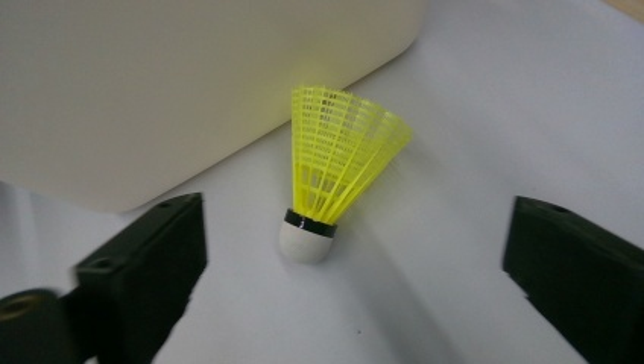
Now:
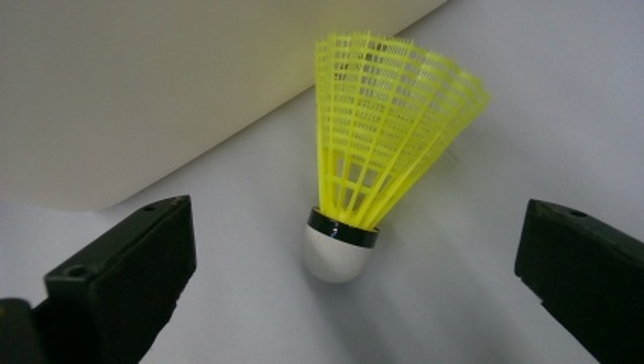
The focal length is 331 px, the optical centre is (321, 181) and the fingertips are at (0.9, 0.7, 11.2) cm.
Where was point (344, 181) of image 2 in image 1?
[309, 187]
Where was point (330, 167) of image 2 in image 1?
[300, 177]
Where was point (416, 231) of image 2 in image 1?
[366, 227]
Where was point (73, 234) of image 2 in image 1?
[98, 232]
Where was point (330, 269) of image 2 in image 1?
[299, 253]
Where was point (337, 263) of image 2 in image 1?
[305, 248]
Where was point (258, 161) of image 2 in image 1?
[249, 175]
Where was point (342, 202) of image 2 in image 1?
[308, 202]
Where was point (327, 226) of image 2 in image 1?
[297, 220]
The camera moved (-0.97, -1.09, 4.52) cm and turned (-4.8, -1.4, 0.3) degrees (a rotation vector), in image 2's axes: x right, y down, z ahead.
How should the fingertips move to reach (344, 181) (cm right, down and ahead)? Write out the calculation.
In image 1: (309, 187)
Lens distortion: small
With the camera's turn undone = (309, 187) rotated by (4.8, 1.4, -0.3) degrees = (317, 159)
Shift in x = 317 - 344 = -27 px
Pixels from centre = 317 - 321 = -4 px
Depth = (focal length * move right - pixels from centre * move ahead) / shift = (331 * (-0.97) - (-4) * 4.52) / (-27) = (-321.07 - (-18.08)) / (-27) = -302.99 / (-27) = 11.2 cm
Right of the camera = (x - centre x) * depth / focal length = (344 - 321) * 11.2 / 331 = 0.8 cm
Down from the camera = (y - centre y) * depth / focal length = (181 - 181) * 11.2 / 331 = 0.0 cm
Offset = (right, down, depth) - fingertips = (0.8, 0.0, 11.2) - (0.9, 0.7, 11.2) = (-0.1, -0.7, 0.0) cm
Between the fingers? yes
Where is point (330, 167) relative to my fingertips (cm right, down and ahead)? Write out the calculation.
In image 1: (300, 177)
Lens distortion: small
With the camera's turn undone = (300, 177) rotated by (4.8, 1.4, -0.3) degrees = (308, 149)
Shift in x = 308 - 330 = -22 px
Pixels from centre = 308 - 321 = -13 px
Depth = (focal length * move right - pixels from centre * move ahead) / shift = (331 * (-0.97) - (-13) * 4.52) / (-22) = (-321.07 - (-58.76)) / (-22) = -262.31 / (-22) = 11.9 cm
Right of the camera = (x - centre x) * depth / focal length = (330 - 321) * 11.9 / 331 = 0.3 cm
Down from the camera = (y - centre y) * depth / focal length = (167 - 181) * 11.9 / 331 = -0.5 cm
Offset = (right, down, depth) - fingertips = (0.3, -0.5, 11.9) - (0.9, 0.7, 11.2) = (-0.6, -1.2, 0.7) cm
Between the fingers? maybe
